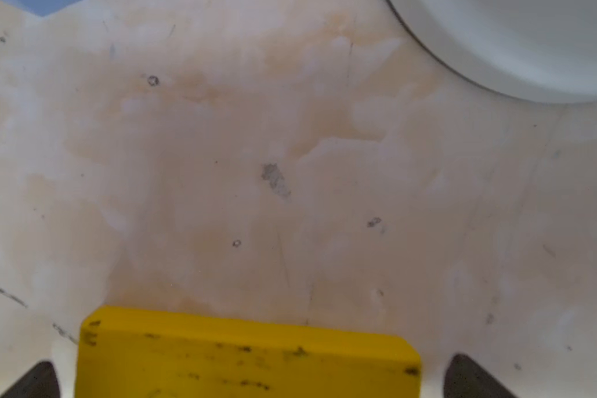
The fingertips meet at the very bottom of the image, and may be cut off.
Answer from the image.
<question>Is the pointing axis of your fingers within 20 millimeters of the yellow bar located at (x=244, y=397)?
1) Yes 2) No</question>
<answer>1</answer>
